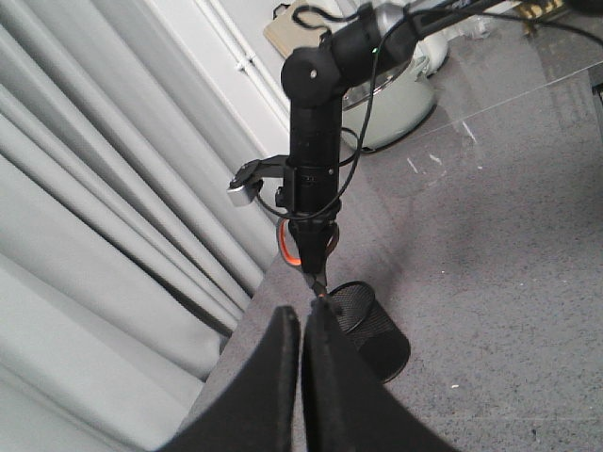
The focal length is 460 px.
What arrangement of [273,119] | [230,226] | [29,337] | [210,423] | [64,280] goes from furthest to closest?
[273,119], [230,226], [64,280], [29,337], [210,423]

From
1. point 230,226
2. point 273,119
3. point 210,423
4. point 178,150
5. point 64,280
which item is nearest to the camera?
point 210,423

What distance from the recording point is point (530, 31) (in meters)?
1.133

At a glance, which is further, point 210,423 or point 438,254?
point 438,254

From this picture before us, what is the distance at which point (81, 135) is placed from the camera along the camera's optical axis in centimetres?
73.8

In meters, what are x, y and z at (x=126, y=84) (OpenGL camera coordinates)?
(-0.313, 0.220, -0.835)

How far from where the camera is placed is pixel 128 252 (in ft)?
2.537

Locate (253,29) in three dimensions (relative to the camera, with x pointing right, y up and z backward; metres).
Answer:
(-0.110, 0.407, -1.070)

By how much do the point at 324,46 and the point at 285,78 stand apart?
1.90 inches

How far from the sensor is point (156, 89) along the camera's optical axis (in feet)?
2.854

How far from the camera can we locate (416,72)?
110.9cm

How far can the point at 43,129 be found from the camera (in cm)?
69.7

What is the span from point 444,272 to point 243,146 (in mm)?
552

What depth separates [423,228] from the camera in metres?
0.764

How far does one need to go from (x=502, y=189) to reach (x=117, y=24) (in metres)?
0.728

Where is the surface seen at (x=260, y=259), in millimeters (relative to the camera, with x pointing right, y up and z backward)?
(-91, -115, -1020)

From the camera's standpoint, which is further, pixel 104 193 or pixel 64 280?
pixel 104 193

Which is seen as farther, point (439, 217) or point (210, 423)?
point (439, 217)

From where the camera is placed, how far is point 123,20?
0.865 metres

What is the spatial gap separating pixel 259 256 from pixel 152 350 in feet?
1.115

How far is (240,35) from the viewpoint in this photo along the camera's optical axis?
3.359 ft

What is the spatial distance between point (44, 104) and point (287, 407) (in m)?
0.775

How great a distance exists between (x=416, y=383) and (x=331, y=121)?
314 mm
